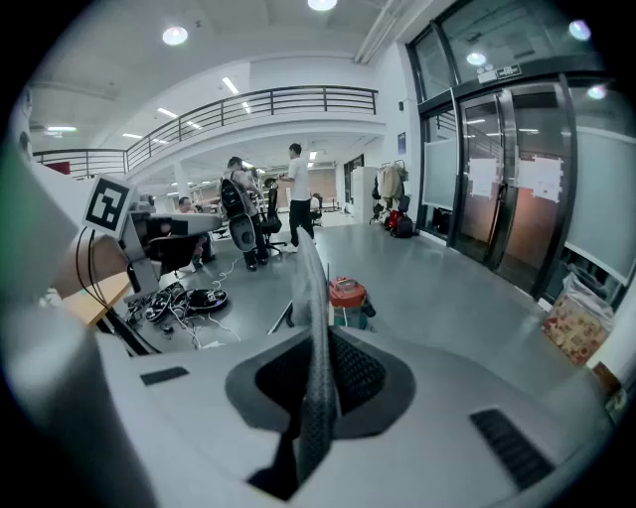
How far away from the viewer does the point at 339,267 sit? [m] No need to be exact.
~2.01 meters
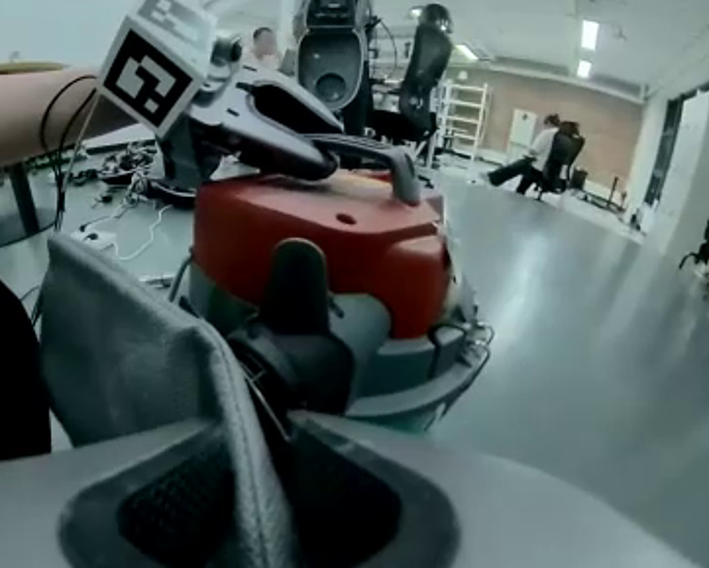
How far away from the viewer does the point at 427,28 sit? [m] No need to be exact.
~1.47 meters
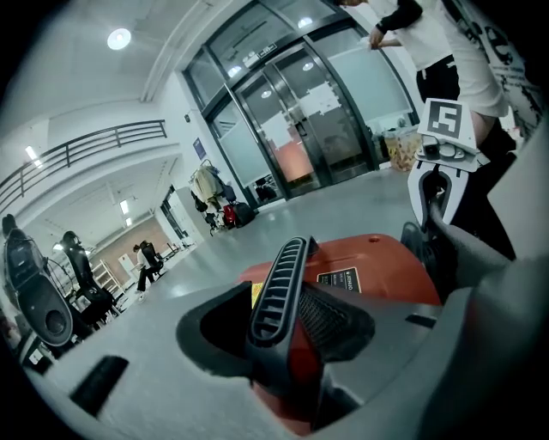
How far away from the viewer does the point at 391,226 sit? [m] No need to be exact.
~0.64 meters
